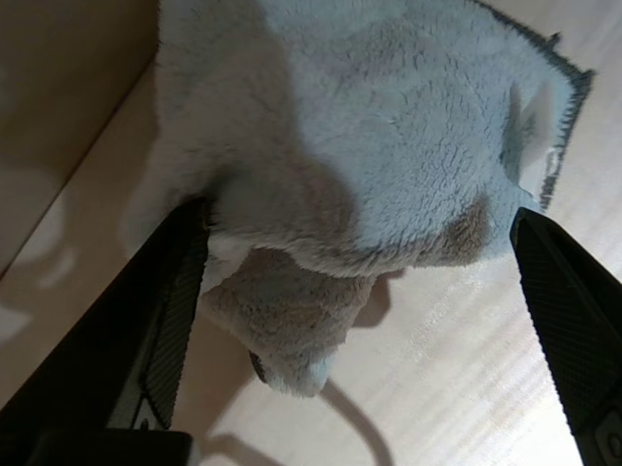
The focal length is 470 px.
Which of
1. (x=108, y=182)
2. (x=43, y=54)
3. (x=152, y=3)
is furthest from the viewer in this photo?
(x=108, y=182)

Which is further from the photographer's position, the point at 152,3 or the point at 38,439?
the point at 152,3

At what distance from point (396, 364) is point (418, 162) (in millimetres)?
108

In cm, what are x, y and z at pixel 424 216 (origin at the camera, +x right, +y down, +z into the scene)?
(2.8, -0.4, 11.6)

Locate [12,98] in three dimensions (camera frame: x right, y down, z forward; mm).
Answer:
(-79, -36, 125)

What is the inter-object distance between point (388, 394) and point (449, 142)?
0.121 metres

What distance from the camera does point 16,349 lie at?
0.642ft

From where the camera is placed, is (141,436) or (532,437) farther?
(532,437)

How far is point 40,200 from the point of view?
0.179 meters

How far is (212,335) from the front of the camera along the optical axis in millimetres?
194

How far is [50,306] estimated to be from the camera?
19.3 cm

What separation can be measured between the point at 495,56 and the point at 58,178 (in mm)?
160

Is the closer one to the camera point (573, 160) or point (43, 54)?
point (43, 54)

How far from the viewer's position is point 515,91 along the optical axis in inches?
5.70

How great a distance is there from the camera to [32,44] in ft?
0.389

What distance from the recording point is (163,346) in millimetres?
87

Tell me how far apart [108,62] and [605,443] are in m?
0.168

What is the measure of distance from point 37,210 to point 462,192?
0.515 ft

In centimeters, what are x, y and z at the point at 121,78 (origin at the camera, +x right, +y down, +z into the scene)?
(-6.8, -5.6, 17.0)

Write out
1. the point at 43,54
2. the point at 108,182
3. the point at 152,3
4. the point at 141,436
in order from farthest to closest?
1. the point at 108,182
2. the point at 152,3
3. the point at 43,54
4. the point at 141,436

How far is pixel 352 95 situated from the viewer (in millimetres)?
114

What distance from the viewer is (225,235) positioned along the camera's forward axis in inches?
4.62

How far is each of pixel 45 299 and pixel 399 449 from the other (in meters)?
0.161
